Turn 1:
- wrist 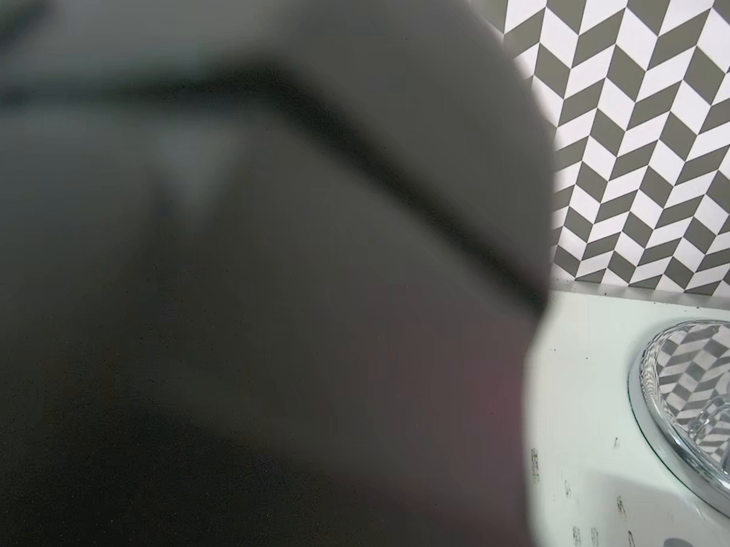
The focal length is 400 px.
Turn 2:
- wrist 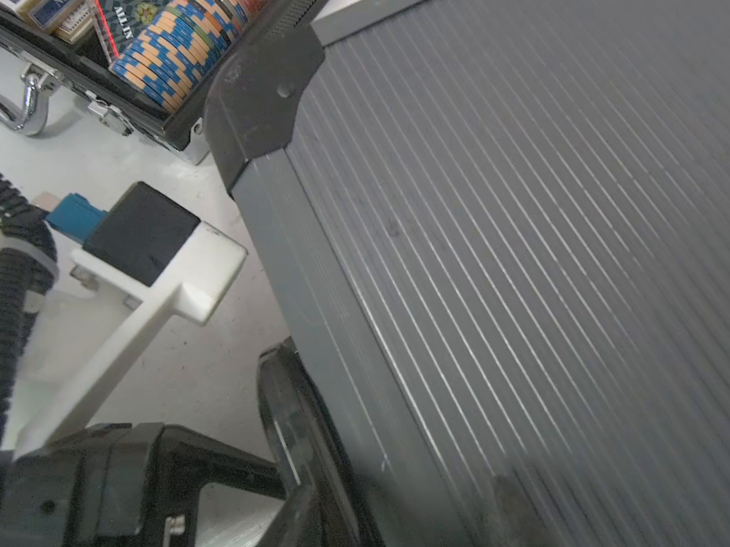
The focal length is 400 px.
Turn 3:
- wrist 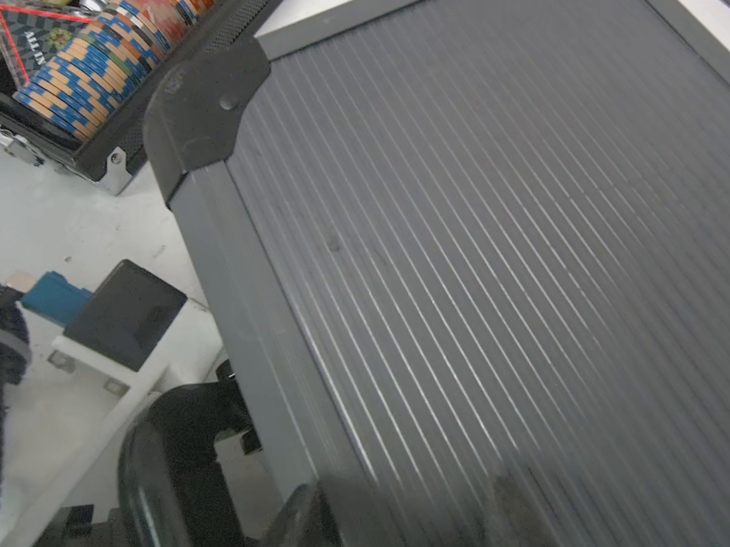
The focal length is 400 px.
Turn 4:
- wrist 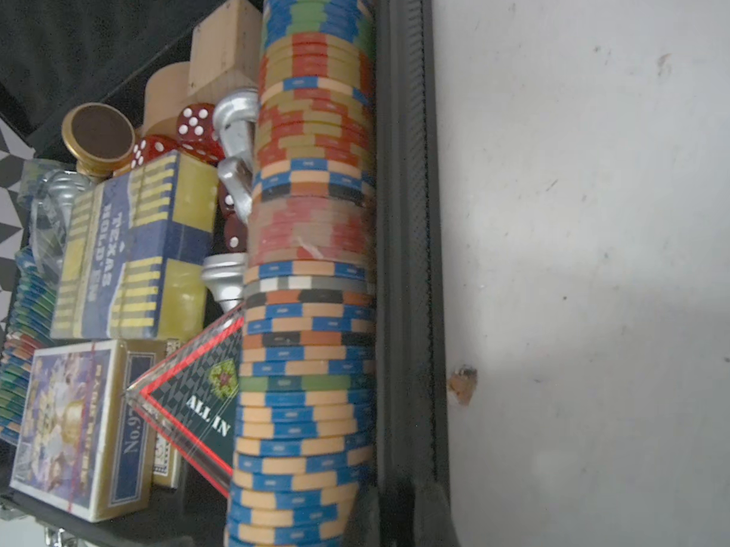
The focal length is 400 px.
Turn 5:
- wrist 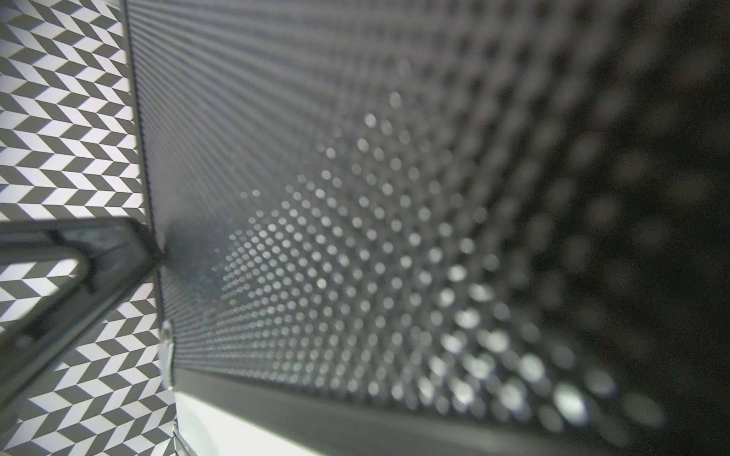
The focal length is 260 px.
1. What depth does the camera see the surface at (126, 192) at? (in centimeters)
46.8 cm
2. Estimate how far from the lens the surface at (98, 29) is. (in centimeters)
45.9 cm
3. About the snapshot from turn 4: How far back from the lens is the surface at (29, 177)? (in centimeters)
23.4 cm
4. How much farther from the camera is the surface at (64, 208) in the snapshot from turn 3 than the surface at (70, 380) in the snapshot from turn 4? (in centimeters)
6.2 cm
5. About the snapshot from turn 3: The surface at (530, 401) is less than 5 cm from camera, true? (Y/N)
N
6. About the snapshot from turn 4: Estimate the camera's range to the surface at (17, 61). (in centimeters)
21.3 cm
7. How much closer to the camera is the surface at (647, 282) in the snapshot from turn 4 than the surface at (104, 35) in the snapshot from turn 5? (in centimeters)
37.7 cm
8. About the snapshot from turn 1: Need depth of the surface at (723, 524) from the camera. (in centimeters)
24.1 cm
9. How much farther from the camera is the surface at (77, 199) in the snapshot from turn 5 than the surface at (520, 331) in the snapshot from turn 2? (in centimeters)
31.5 cm
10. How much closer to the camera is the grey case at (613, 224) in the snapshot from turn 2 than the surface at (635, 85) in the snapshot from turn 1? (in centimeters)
16.9 cm
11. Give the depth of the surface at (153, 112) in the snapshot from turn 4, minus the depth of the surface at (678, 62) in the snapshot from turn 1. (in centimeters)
-9.8 cm
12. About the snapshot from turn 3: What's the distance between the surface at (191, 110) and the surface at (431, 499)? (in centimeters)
12.7 cm
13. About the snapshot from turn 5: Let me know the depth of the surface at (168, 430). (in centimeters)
46.6 cm
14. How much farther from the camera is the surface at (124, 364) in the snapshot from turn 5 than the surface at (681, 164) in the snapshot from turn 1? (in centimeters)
12.1 cm
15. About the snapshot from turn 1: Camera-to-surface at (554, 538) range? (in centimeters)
23.7 cm
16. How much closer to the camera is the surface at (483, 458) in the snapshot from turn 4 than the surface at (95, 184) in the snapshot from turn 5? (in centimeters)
34.2 cm
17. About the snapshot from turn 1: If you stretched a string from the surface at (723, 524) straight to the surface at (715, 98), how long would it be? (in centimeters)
26.3 cm
